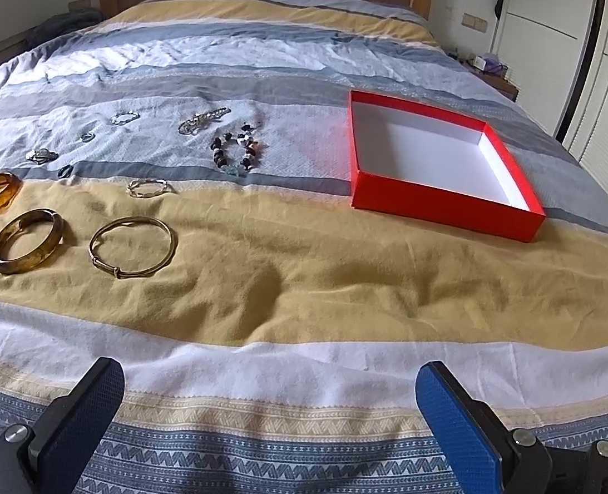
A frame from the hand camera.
* **measured distance the red box near column 441, row 162 to the point at column 159, row 134 (centimetres):** 35
* **the point at column 164, row 188 rearward offset from the point at column 16, row 347 (centimetres):** 14
* **the red box near column 441, row 162 depth (centimetres):** 39
* **nearer item, the point at column 466, row 50 vs the point at column 65, row 374:** point at column 65, row 374
